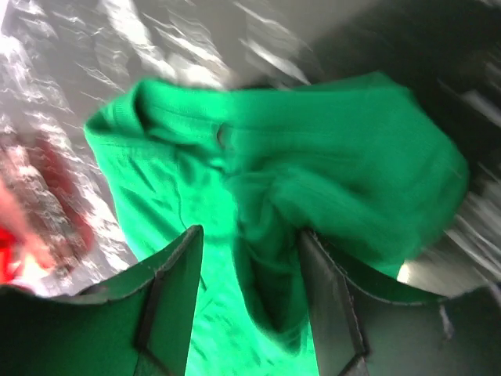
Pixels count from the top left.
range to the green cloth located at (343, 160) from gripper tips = 5.7cm
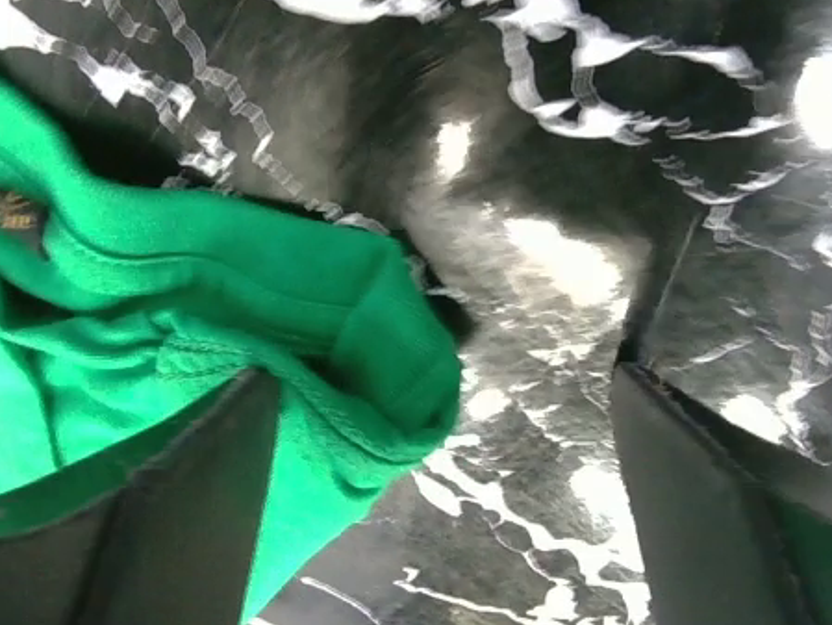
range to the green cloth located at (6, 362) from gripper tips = 10.2cm
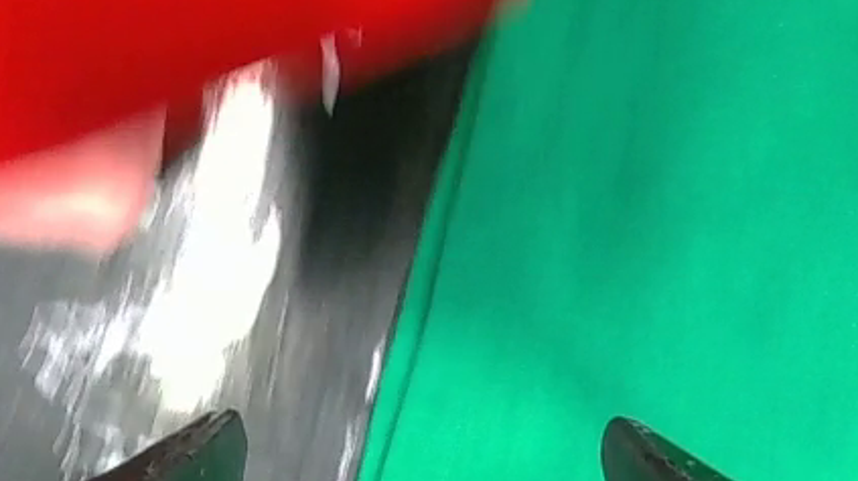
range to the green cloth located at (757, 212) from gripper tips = 8.1cm
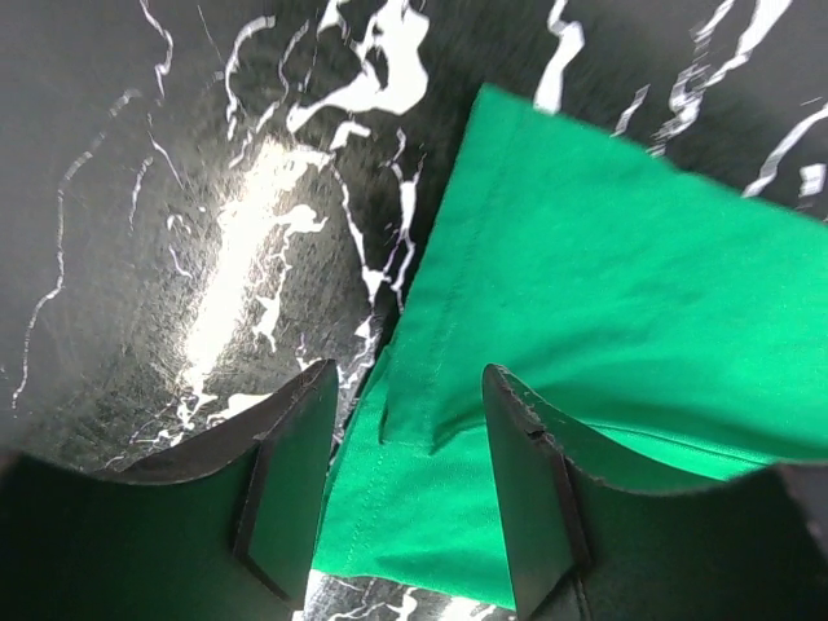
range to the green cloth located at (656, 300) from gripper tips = 11.2cm
